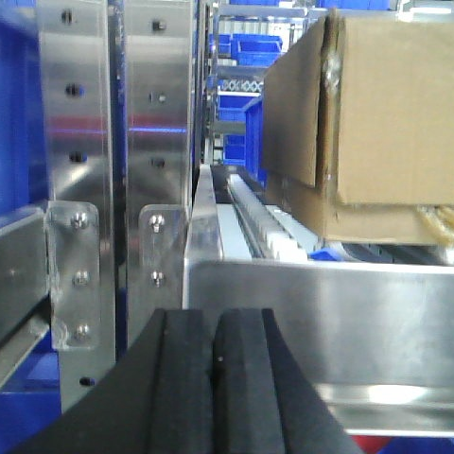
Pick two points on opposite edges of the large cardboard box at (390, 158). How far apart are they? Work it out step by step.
True size ≈ 17.4 cm
Opposite edges: (389, 242), (394, 22)
Apparent size = √((394 - 389)² + (242 - 22)²) = 220 px
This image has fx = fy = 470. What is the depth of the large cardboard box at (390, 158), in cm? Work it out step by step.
Depth = focal length × true size / apparent size = 470 × 17.4 / 220 = 37.2 cm
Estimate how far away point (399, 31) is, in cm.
37.7
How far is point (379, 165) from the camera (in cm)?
37.3
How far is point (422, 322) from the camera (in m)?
0.261
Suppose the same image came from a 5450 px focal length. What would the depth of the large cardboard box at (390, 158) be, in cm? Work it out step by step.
Depth = focal length × true size / apparent size = 5450 × 17.4 / 220 = 431.0 cm
